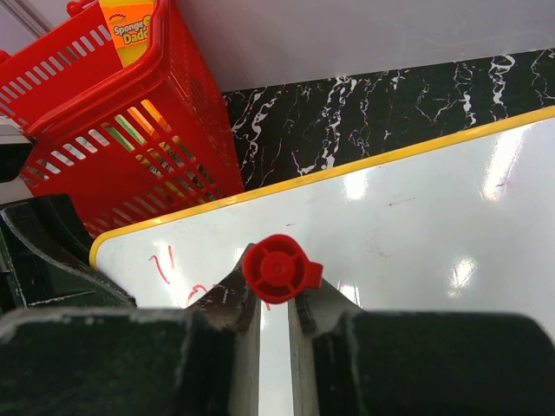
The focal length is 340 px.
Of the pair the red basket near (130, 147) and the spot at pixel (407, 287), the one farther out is the red basket near (130, 147).
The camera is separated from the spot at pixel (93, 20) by 0.497 m.
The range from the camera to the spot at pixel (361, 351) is 0.034 m.
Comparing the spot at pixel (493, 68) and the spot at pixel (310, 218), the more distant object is the spot at pixel (493, 68).
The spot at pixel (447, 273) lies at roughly 0.188 m from the camera.
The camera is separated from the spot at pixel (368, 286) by 0.202 m.
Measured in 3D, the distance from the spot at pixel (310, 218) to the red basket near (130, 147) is 0.235 m.
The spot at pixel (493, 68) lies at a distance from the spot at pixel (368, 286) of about 0.399 m.
